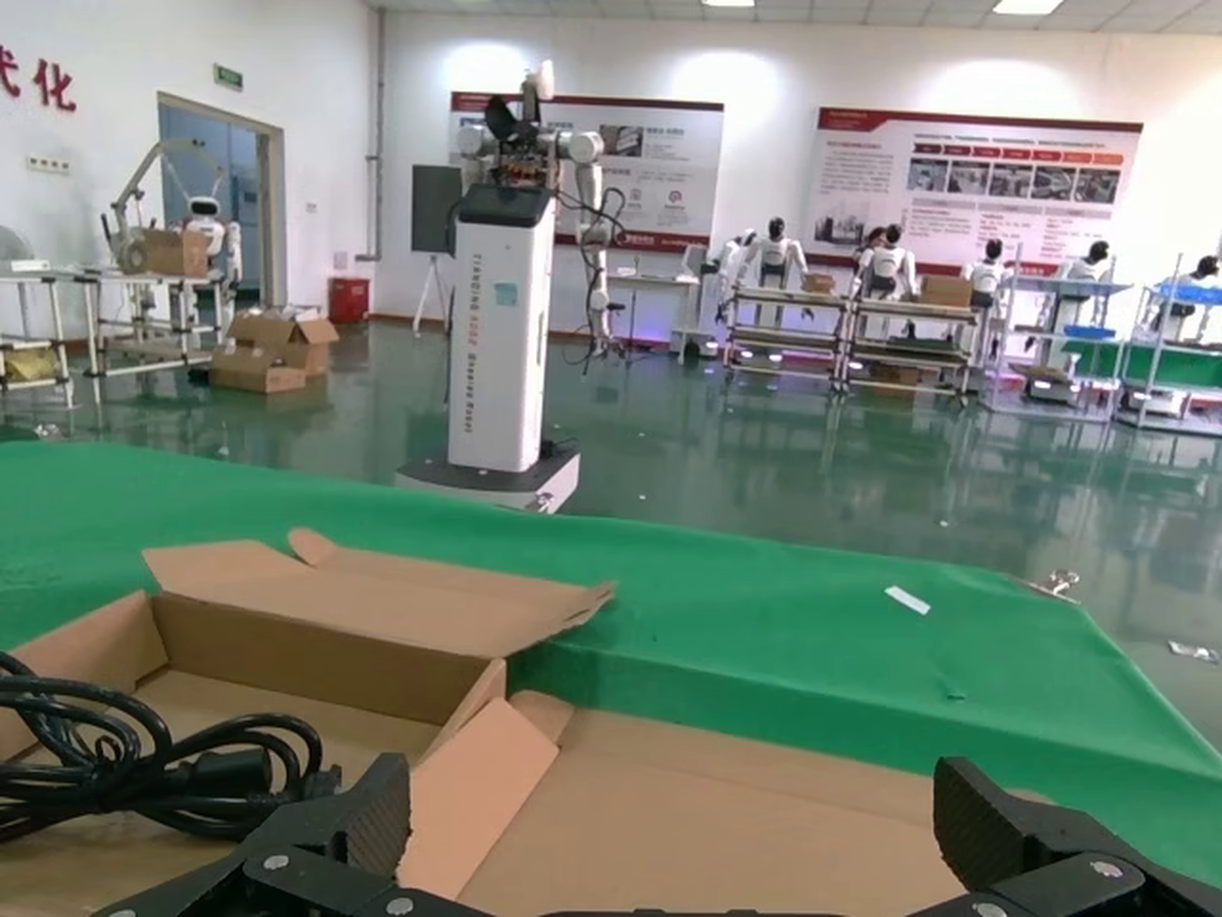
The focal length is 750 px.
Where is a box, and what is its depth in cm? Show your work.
Pixel: (940, 291)
Edge pixels: (923, 289), (970, 294)
Span in pixels = sqrt((970 - 923)^2 + (294 - 289)^2) = 47 px
Actual span: about 35.0 cm
Depth = focal length * actual span / span in pixels = 750 * 35.0 / 47 = 558.5 cm
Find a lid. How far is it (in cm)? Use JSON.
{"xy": [417, 602], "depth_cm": 57.8}
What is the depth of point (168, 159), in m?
5.184
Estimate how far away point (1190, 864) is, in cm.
39.3
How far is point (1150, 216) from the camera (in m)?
5.743
